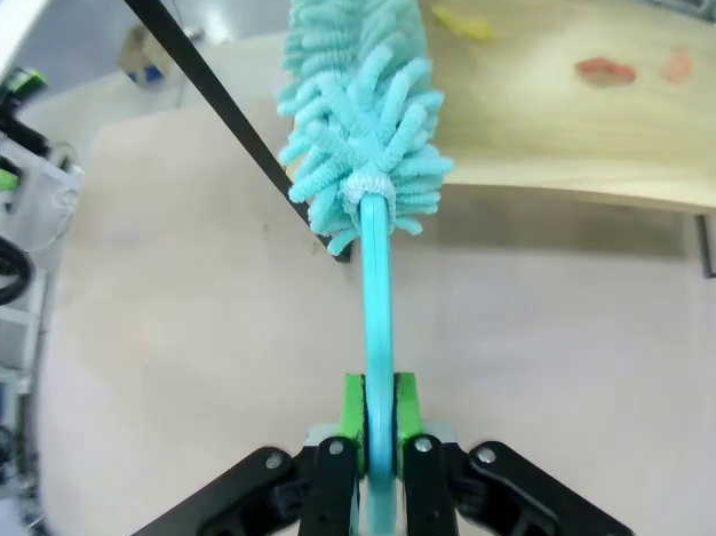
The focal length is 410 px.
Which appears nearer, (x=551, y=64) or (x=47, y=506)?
(x=551, y=64)

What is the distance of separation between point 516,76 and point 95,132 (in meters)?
2.14

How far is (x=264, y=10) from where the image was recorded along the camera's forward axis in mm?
1756

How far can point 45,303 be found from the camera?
1.52m

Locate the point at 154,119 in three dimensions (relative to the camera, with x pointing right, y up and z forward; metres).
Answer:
(-0.279, 0.206, 0.497)

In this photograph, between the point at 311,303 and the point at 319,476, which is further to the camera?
the point at 311,303

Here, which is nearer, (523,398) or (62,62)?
(523,398)

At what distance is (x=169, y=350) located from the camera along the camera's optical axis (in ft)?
1.33

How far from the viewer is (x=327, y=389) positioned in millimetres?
370

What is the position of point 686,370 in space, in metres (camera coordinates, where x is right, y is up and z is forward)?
(0.330, -0.101, 0.310)

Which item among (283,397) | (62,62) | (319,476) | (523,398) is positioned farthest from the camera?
(62,62)

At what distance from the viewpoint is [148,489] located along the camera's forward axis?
0.37 metres

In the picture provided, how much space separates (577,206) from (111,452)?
0.58m

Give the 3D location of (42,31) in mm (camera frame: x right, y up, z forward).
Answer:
(-1825, 1387, 1588)

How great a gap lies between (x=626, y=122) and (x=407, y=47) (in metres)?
0.18

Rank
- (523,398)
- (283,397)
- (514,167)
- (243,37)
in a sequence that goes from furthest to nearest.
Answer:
(243,37) > (283,397) > (523,398) > (514,167)

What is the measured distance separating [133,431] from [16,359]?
1730 mm

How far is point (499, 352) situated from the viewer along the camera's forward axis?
352mm

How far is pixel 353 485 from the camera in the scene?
9.0 cm

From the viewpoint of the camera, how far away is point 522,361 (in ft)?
1.14

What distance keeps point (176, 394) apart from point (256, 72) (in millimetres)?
1592

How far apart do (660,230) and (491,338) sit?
222 mm

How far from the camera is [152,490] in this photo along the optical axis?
369 millimetres
